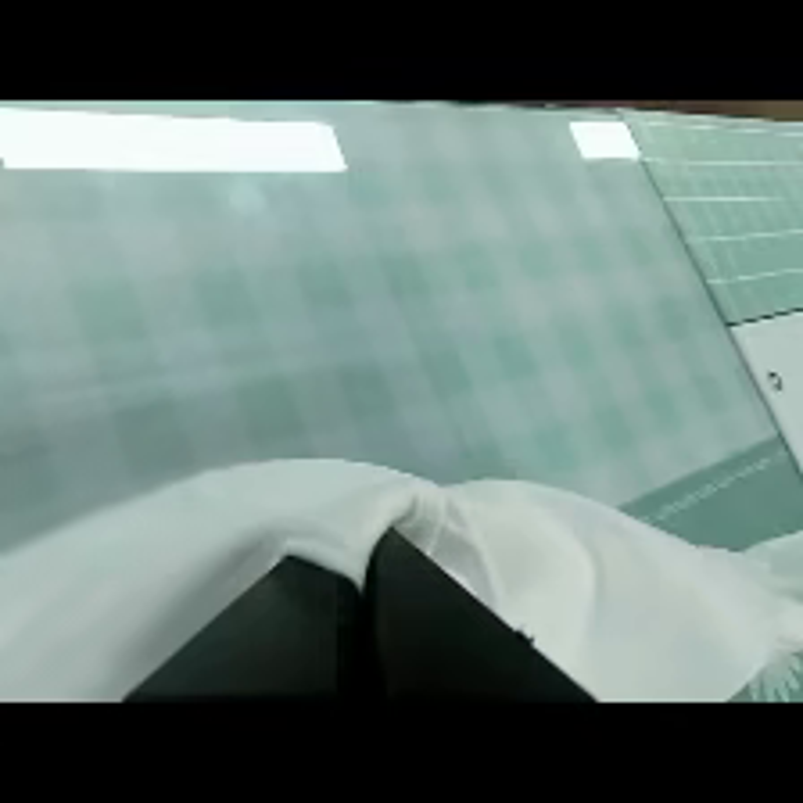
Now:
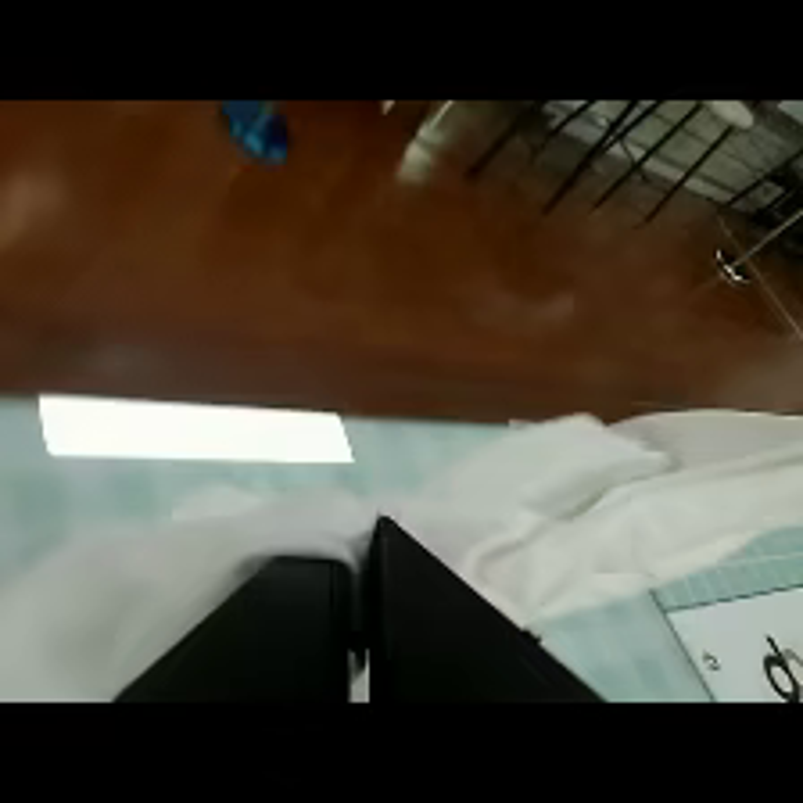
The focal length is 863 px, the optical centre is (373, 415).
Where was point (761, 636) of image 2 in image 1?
out of view
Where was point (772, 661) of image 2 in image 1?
out of view
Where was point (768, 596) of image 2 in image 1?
out of view
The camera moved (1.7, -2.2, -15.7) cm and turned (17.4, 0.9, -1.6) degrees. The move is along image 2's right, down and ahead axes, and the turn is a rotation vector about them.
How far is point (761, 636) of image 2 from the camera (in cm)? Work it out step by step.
Same point in image 1: out of view, so can't triangulate
Depth ≈ 110.5 cm
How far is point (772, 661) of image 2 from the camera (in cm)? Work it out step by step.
Same point in image 1: out of view, so can't triangulate
Depth ≈ 108.4 cm
